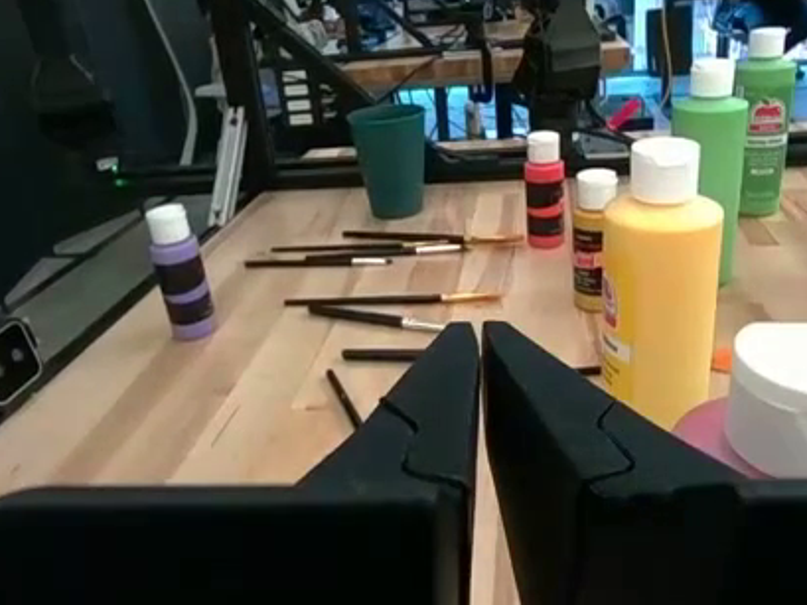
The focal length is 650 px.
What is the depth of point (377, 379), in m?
0.416
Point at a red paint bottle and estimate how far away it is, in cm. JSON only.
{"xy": [543, 168], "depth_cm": 54.6}
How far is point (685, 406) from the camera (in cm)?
29.4
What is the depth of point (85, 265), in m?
2.686
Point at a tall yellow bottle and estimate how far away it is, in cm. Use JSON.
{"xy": [661, 223], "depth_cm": 26.0}
